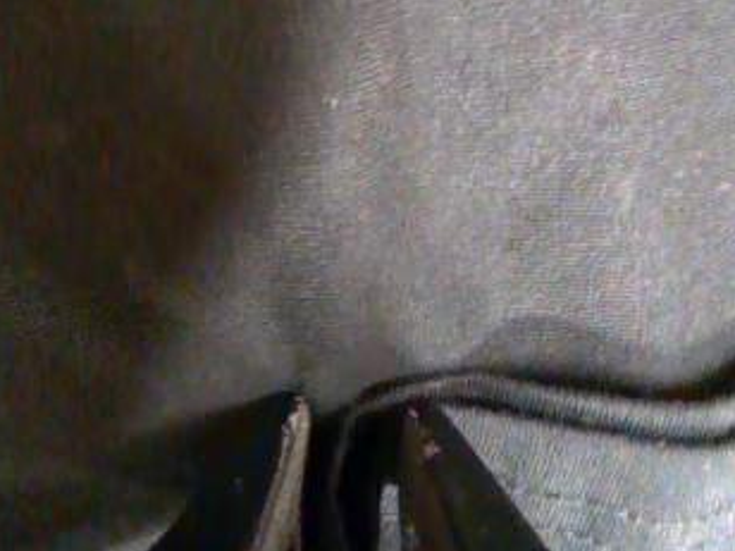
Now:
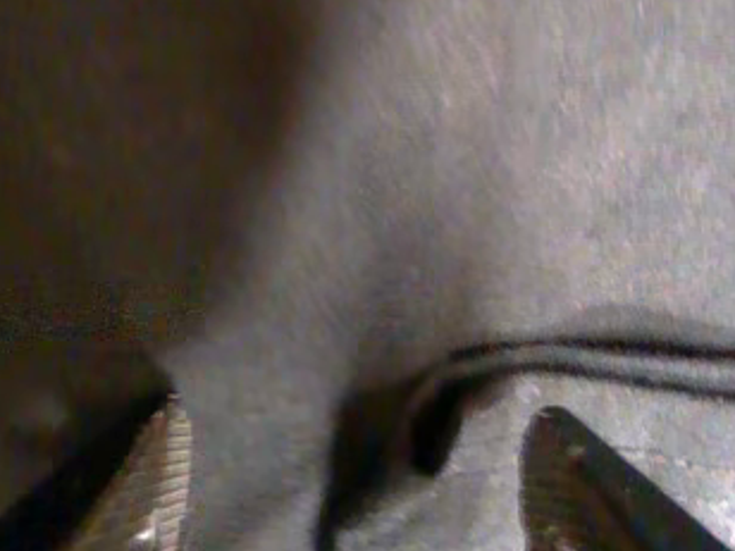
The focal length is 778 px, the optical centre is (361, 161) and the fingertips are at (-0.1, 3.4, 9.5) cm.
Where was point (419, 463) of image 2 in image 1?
[351, 537]
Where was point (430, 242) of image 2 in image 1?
[329, 263]
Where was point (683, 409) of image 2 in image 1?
[622, 453]
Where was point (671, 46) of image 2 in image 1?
[584, 38]
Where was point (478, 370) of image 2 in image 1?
[392, 404]
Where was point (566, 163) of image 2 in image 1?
[476, 169]
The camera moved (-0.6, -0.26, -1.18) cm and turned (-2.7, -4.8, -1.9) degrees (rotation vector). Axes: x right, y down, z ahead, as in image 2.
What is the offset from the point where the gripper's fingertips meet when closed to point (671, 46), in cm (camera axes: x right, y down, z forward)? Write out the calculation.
Same point in image 1: (584, 38)
Lens distortion: small
Without the rotation = (584, 38) rotated by (2.7, 4.8, 1.9) degrees = (663, 5)
Parallax in y = 5 - 46 = -41 px
Pixels from centre = 5 - 161 = -156 px
Depth = (focal length × move down - pixels from centre × move ahead) / parallax = (778 × (-0.26) - (-156) × (-1.18)) / (-41) = (-202.28 - 184.08) / (-41) = -386.36 / (-41) = 9.4 cm
Right of the camera = (x - centre x) × depth / focal length = (671 - 361) × 9.4 / 778 = 3.7 cm
Down from the camera = (y - centre y) × depth / focal length = (46 - 161) × 9.4 / 778 = -1.4 cm
Offset = (right, down, depth) - fingertips = (3.7, -1.4, 9.4) - (-0.1, 3.4, 9.5) = (3.8, -4.8, -0.1) cm
Between the fingers? no
